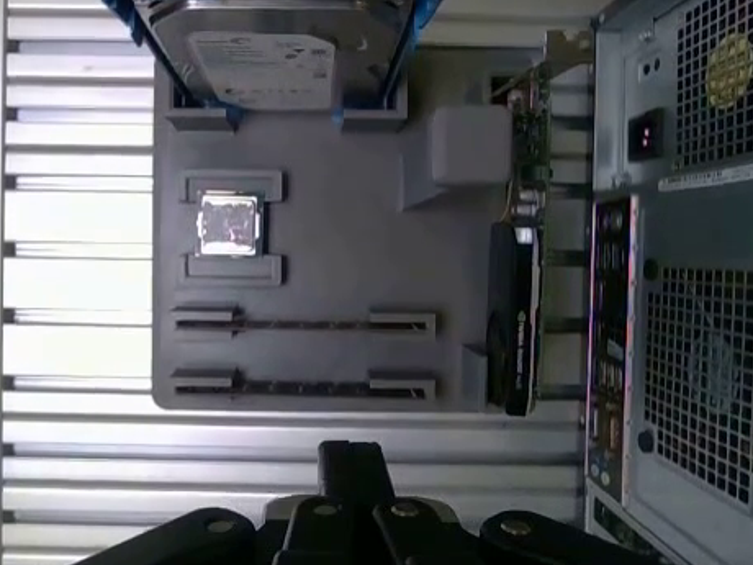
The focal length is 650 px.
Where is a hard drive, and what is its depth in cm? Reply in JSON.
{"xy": [266, 30], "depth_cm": 24.6}
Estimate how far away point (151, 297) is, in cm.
37.6
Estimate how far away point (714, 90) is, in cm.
28.2
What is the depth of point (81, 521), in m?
0.381
